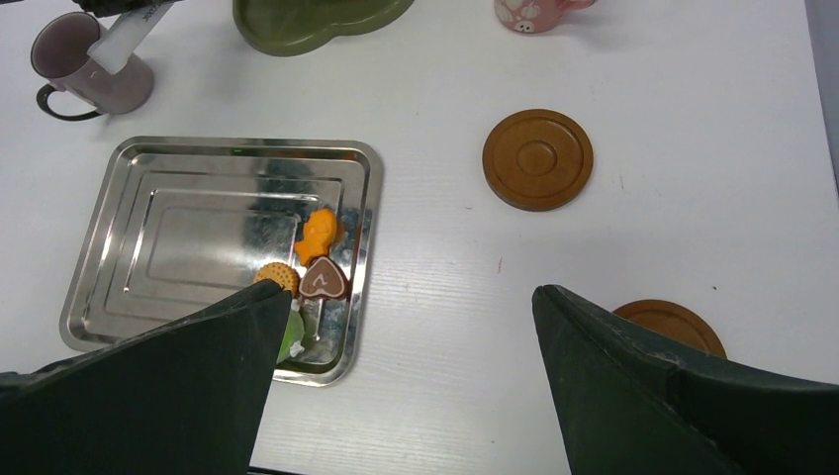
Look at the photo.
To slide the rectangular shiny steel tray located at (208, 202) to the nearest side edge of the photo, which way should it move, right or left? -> left
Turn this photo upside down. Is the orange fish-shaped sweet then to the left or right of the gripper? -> right
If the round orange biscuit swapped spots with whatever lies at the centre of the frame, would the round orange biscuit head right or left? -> right
